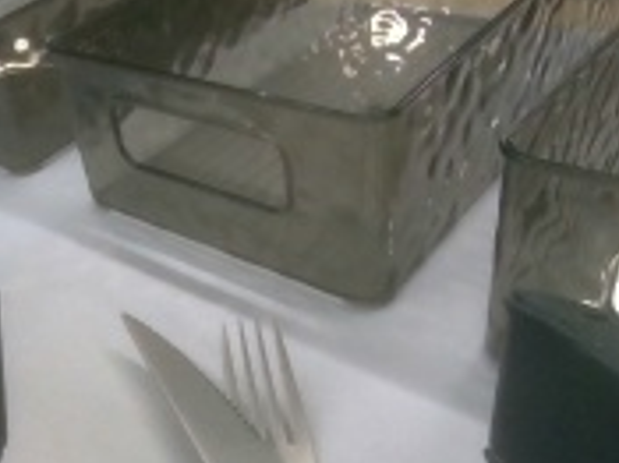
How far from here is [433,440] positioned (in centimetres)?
23.3

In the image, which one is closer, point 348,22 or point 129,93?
point 129,93

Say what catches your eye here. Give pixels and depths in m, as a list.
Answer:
- knife (228, 443): 0.218 m

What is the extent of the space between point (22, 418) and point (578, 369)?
0.204m

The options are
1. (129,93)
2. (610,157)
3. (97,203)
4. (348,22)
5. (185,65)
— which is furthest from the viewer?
(348,22)

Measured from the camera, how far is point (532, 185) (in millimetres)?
212

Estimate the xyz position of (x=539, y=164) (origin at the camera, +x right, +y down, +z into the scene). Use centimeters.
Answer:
(5.7, -1.7, 20.8)

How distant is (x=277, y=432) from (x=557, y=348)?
0.522 feet

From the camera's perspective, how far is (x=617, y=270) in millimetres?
213

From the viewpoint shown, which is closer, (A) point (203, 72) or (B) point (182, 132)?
(B) point (182, 132)

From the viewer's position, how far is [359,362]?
0.852ft

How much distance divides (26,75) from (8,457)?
7.65 inches

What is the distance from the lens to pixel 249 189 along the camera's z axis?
342mm

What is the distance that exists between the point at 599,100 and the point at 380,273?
9.1cm

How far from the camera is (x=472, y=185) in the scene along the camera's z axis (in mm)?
312

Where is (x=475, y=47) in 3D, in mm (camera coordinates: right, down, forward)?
(54, -61, 274)

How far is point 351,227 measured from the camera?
0.261m

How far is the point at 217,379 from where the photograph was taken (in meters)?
0.255
